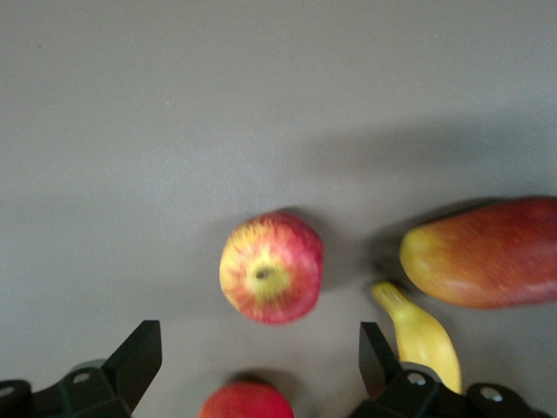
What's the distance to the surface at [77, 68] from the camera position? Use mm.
Approximately 274 mm.
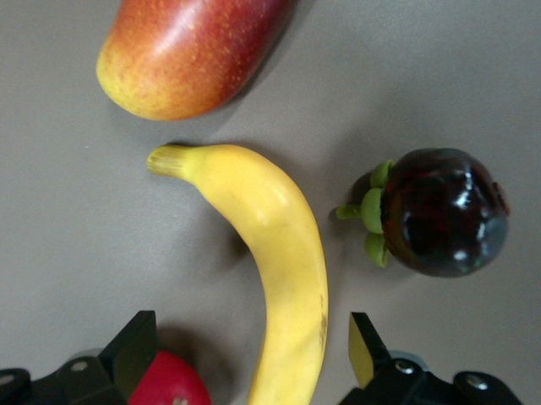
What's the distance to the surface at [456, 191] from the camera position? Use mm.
Approximately 139 mm.
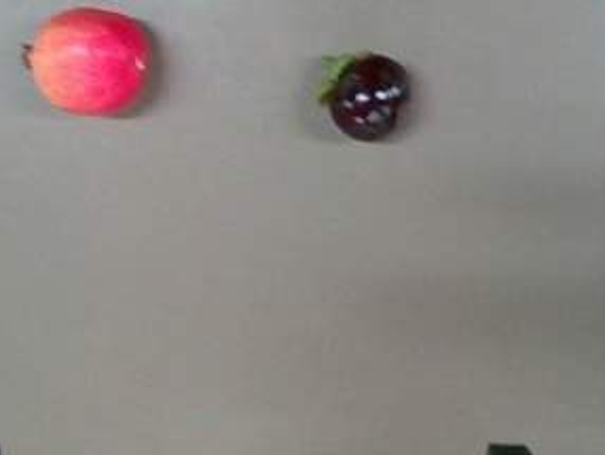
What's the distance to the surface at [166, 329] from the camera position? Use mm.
Approximately 647 mm.
